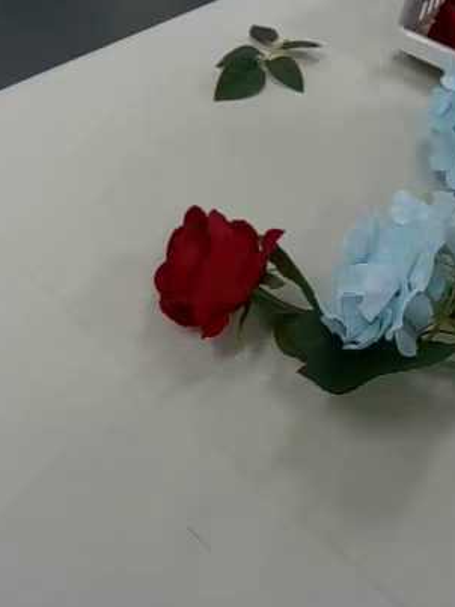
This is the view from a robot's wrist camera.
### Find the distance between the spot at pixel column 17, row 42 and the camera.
about 200.1 cm

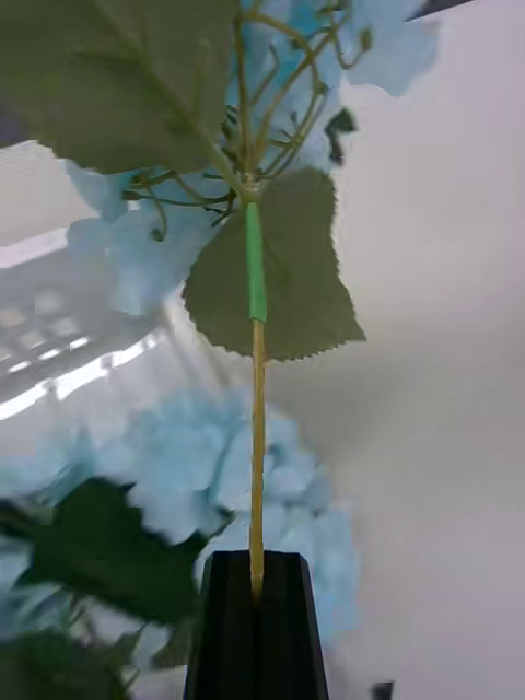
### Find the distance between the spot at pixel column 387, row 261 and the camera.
about 42.8 cm

